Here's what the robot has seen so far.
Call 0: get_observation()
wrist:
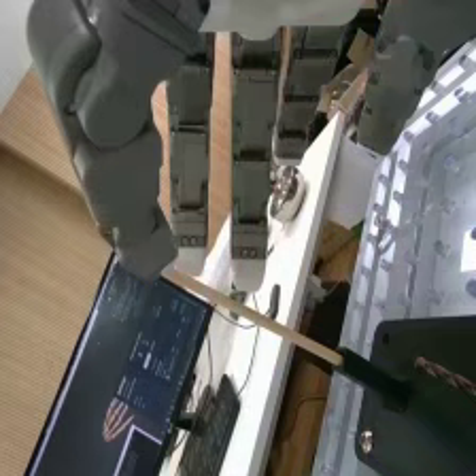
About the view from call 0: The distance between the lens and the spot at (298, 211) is 0.69 meters.
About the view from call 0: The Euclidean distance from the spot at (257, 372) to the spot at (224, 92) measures 2.68 meters.
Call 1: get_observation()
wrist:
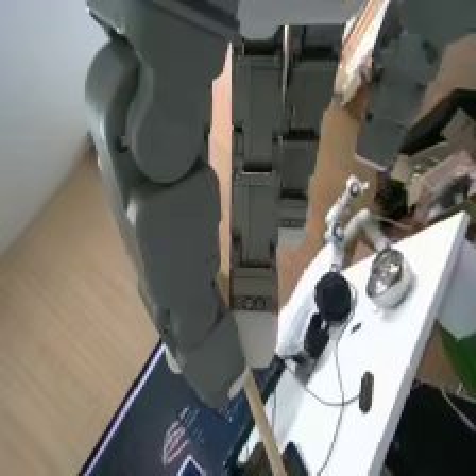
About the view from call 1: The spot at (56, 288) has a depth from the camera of 2.39 meters.
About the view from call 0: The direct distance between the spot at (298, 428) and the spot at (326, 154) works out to 1.30 meters.
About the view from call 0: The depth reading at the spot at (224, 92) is 2.92 meters.
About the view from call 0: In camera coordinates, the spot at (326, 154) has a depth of 0.65 meters.
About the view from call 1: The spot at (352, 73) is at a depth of 3.11 meters.
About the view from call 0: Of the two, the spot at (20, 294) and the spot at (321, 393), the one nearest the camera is the spot at (321, 393).
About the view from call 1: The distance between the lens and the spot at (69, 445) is 2.18 meters.
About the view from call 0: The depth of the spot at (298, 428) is 1.56 meters.
